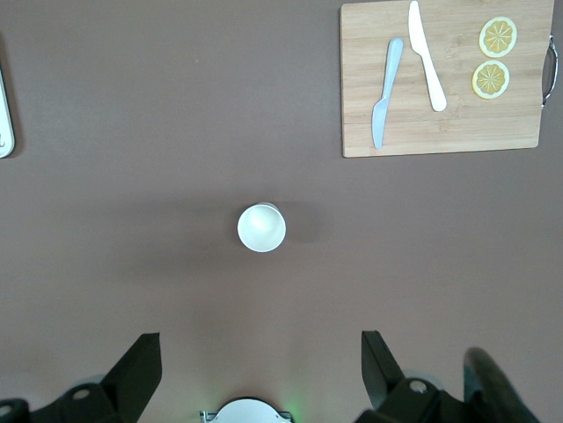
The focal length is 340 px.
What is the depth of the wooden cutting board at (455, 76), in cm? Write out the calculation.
True size ≈ 32.8 cm
Edges: (342, 79), (541, 75)
Apparent size = √((541 − 342)² + (79 − 75)²) = 199 px
Depth = focal length × true size / apparent size = 340 × 32.8 / 199 = 56.0 cm
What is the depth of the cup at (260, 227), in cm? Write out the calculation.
True size ≈ 8.3 cm
Edges: (250, 206), (272, 249)
Apparent size = √((272 − 250)² + (249 − 206)²) = 48 px
Depth = focal length × true size / apparent size = 340 × 8.3 / 48 = 58.8 cm
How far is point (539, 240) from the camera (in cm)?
61.9
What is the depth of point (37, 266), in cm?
64.2
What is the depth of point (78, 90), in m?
0.575
